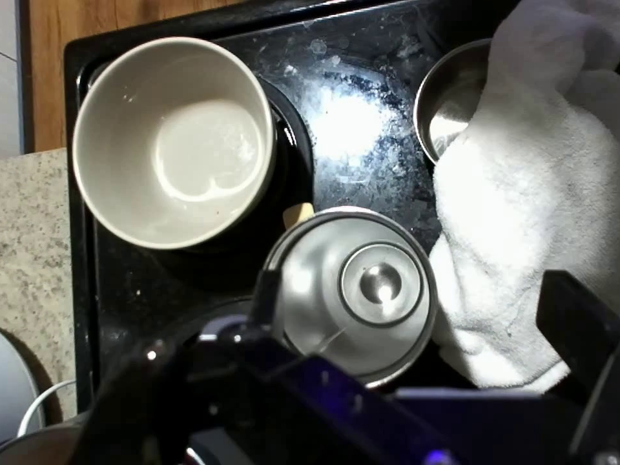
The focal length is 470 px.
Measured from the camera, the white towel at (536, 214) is 30.6 centimetres away.
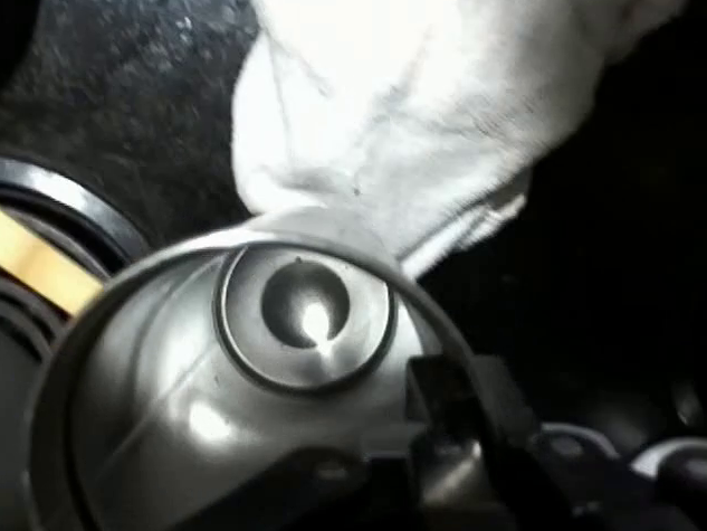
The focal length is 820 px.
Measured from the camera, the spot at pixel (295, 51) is 34.3 centimetres away.
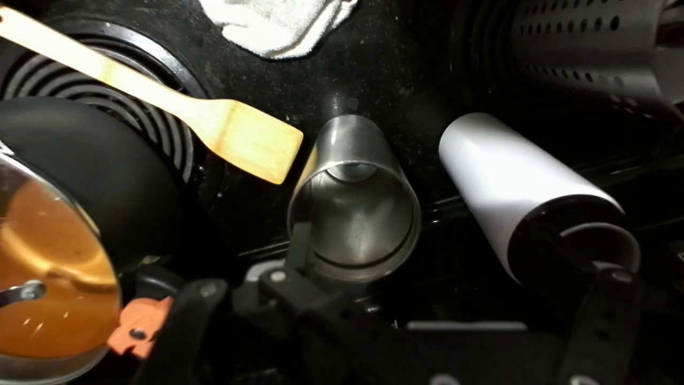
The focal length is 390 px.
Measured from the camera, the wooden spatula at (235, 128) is 36.5 centimetres away.
